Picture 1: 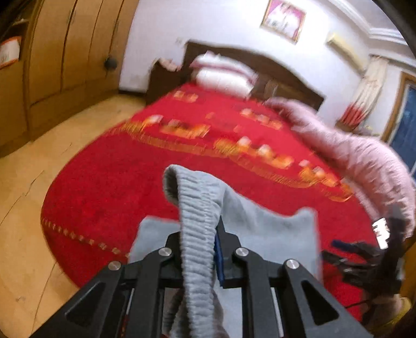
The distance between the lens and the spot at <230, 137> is 21.2 inches.
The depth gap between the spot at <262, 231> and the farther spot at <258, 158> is 11.4 inches.
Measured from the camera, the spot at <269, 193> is 13.5 inches away.
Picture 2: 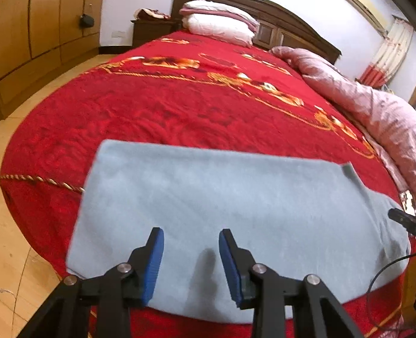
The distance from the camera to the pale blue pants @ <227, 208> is 6.2 inches.
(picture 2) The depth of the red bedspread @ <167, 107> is 9.4 inches.
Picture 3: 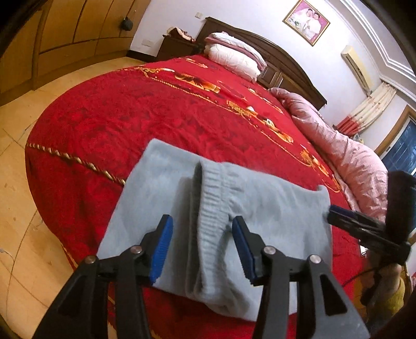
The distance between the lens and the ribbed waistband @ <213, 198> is 5.2 inches.
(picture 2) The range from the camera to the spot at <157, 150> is 6.9 inches.
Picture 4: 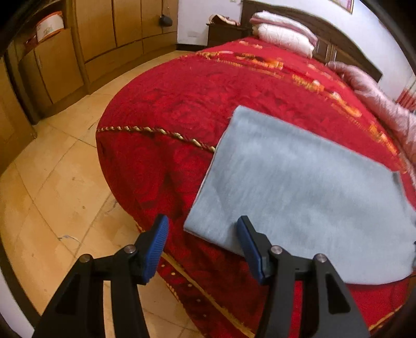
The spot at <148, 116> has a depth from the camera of 6.4 inches.
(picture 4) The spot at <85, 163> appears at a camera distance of 26.2 inches.
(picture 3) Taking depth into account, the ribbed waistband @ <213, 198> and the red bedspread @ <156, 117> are 5.8 inches apart.
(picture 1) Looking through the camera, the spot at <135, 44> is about 67.1 inches away.
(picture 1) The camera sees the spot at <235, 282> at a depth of 2.4 inches.
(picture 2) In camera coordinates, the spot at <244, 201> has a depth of 6.5 inches.
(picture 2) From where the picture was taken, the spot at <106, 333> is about 1.3 inches away.
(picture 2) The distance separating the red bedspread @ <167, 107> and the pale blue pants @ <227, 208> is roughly 6.4 inches.
